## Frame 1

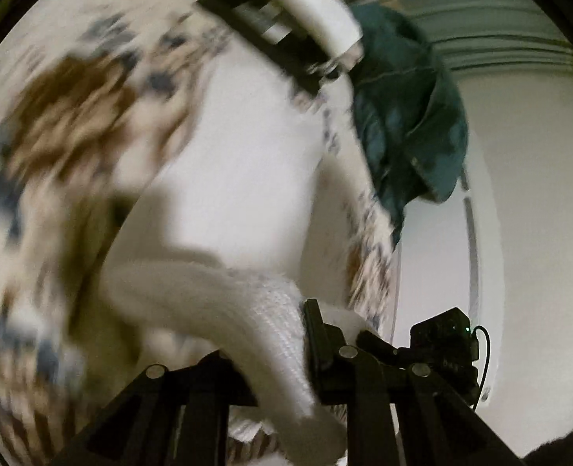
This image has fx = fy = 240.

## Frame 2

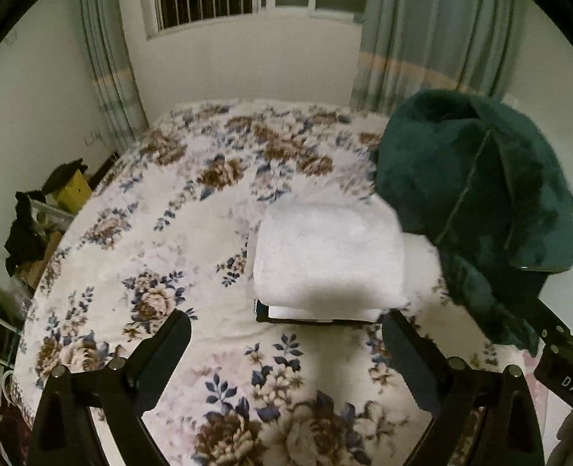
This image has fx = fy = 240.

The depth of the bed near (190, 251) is 46.7 cm.
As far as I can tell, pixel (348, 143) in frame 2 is 72.0 cm from the camera.
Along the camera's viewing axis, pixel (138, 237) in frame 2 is 48.2 cm out.
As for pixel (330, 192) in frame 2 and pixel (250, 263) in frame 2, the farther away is pixel (330, 192) in frame 2.
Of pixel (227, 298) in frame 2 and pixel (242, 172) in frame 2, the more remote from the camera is pixel (242, 172) in frame 2.
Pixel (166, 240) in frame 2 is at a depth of 48.0 cm.
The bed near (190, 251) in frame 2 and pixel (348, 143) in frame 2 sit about 57.4 cm from each other.
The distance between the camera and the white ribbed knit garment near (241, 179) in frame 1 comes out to 30.4 cm.
